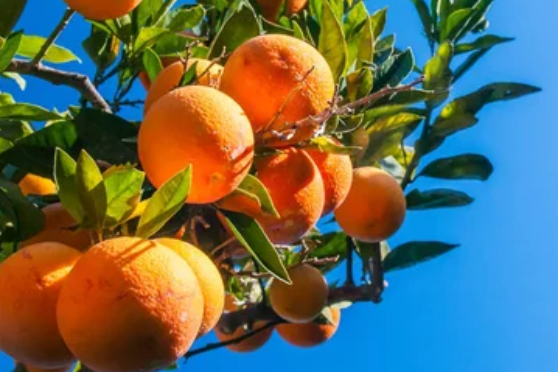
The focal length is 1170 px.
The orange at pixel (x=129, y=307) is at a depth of 594 millimetres.
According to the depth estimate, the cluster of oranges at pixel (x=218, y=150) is 618 millimetres from the camera.
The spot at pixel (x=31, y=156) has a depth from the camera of 704 millimetres.
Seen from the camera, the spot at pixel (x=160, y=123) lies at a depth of 628 millimetres.
